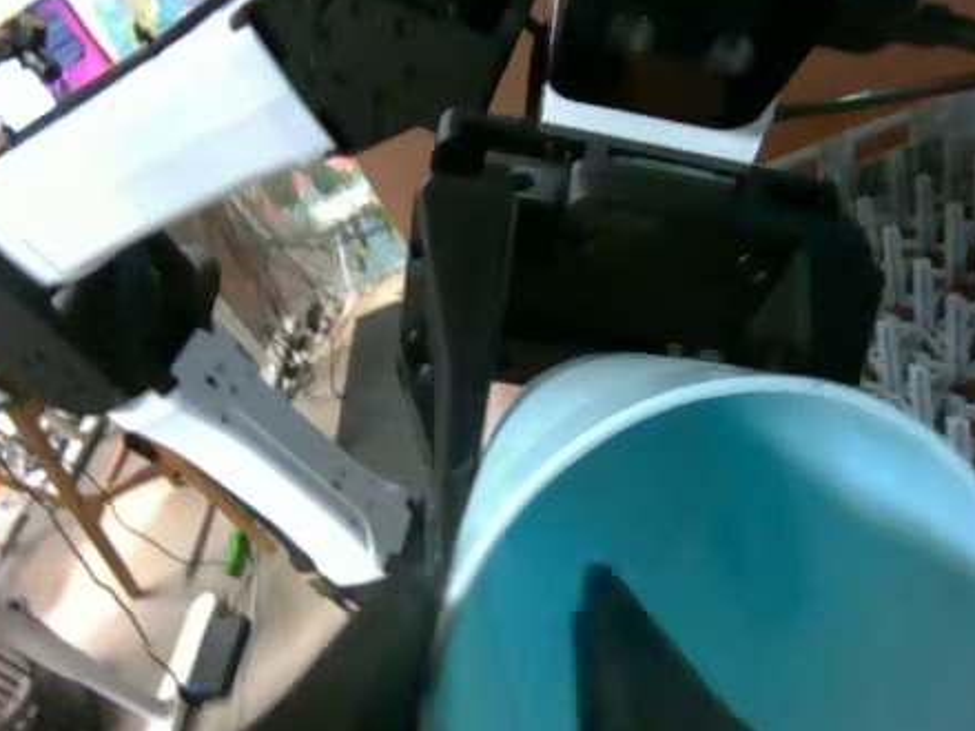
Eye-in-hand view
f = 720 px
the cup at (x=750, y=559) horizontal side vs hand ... Right
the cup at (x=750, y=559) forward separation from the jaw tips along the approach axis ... 3.3 cm
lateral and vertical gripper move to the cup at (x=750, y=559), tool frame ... Right 4.7 cm; down 2.3 cm
